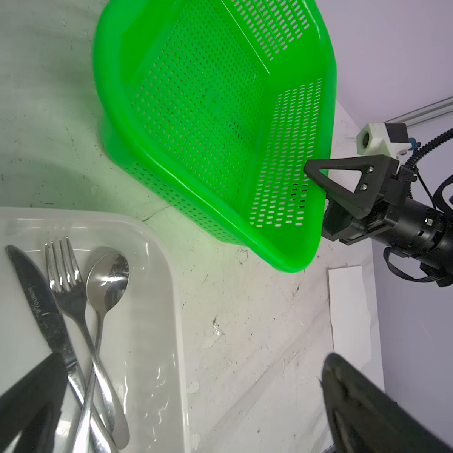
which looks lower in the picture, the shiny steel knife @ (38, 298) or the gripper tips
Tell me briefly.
The gripper tips are lower in the picture.
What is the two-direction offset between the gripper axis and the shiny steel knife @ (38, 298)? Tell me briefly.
It's 11.4 cm to the left and 4.0 cm down.
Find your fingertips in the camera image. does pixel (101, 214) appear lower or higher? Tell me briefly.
In the camera image, pixel (101, 214) appears higher than the fingertips.
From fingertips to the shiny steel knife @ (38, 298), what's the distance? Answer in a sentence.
Measured from the fingertips, the shiny steel knife @ (38, 298) is 14.6 cm away.
